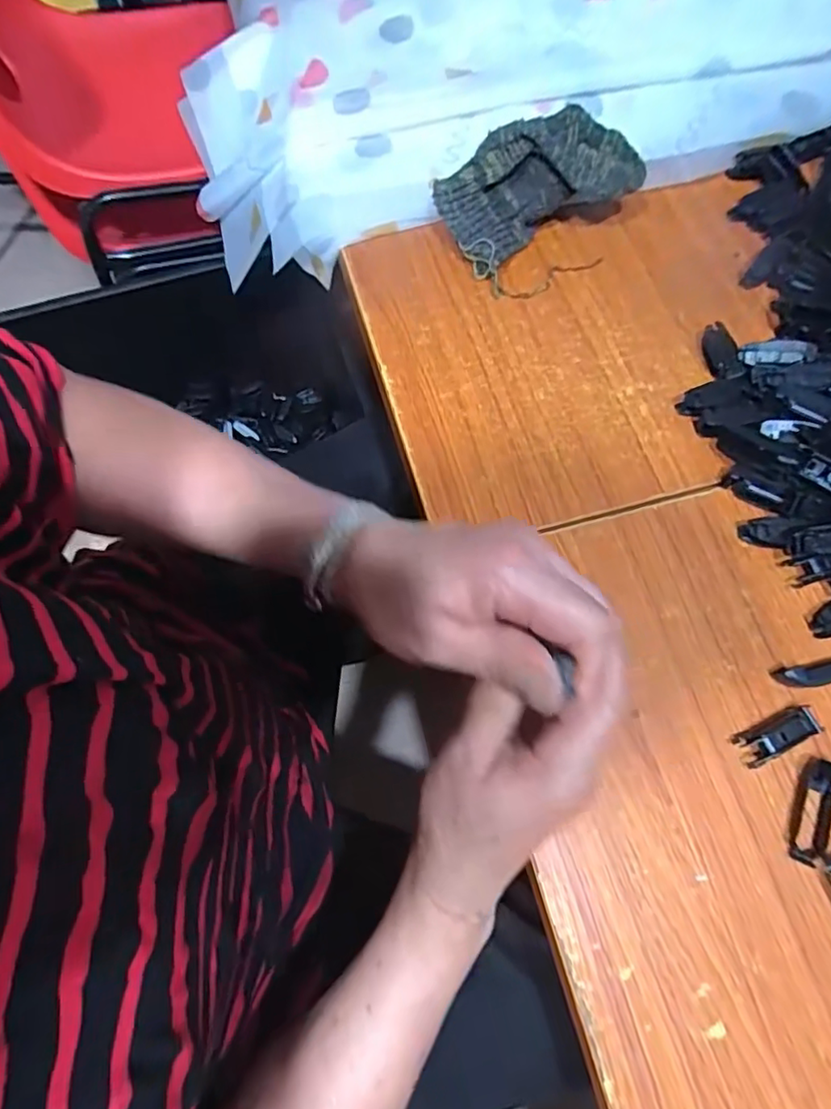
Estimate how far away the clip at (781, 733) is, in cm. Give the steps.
Edges: (744, 755), (816, 718)
Actual size: about 4.6 cm
Apparent size = sqrt((816 - 744)^2 + (755 - 718)^2) = 81 px
Focal length: about 580 px
Depth = focal length * actual size / apparent size = 580 * 4.6 / 81 = 32.9 cm
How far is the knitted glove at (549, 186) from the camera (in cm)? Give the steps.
Edges: (454, 241), (624, 136)
Actual size: about 15.0 cm
Apparent size = sqrt((624 - 454)^2 + (241 - 136)^2) = 200 px
Depth = focal length * actual size / apparent size = 580 * 15.0 / 200 = 43.5 cm
